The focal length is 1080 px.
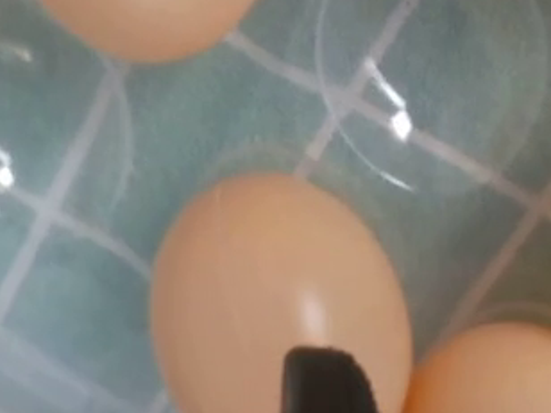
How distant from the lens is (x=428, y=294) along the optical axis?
19.9 cm

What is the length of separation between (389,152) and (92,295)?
6.3cm

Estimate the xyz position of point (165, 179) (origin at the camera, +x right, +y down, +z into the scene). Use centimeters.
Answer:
(-2.0, -0.5, 19.8)

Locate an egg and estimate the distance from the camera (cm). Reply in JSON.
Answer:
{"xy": [265, 292], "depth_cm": 16.5}

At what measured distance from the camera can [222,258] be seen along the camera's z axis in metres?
0.168

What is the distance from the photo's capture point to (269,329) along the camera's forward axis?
16.4 centimetres

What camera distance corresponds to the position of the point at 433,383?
0.578 ft

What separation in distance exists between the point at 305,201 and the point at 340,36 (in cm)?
3.1

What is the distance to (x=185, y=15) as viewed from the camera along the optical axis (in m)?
0.151

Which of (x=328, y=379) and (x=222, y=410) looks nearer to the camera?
(x=328, y=379)

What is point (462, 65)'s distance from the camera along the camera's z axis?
185mm

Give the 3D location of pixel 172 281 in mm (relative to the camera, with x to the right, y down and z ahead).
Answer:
(-16, 12, 172)

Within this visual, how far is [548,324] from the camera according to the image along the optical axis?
0.197m

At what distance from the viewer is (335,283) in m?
0.166

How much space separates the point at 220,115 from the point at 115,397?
0.063 meters

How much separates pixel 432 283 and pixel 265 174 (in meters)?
0.039
